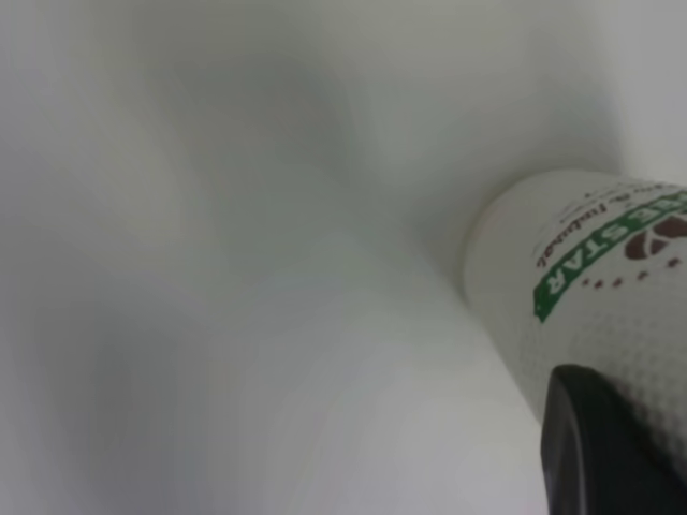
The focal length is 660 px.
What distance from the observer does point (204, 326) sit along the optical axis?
0.223 m

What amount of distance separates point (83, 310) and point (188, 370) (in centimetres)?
3.9

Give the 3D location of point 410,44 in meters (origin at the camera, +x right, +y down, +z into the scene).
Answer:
(0.019, -0.071, 0.211)

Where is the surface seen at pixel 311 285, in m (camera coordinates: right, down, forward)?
(-0.013, 0.007, 0.224)

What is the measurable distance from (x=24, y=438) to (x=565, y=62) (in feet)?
0.720

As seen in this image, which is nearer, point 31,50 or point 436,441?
point 31,50

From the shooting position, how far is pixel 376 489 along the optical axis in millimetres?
242

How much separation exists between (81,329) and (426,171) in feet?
0.413

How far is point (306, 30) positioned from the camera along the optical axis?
206 mm

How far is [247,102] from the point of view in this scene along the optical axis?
209 mm

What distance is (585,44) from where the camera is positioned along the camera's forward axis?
8.55 inches

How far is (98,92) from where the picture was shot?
20.4cm

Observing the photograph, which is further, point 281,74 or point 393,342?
point 393,342

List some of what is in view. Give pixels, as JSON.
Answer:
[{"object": "cup", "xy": [580, 291]}]

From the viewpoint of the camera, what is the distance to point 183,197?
8.39 inches

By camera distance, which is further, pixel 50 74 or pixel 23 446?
pixel 23 446

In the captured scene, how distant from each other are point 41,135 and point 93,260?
4.1cm

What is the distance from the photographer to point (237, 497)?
237 mm
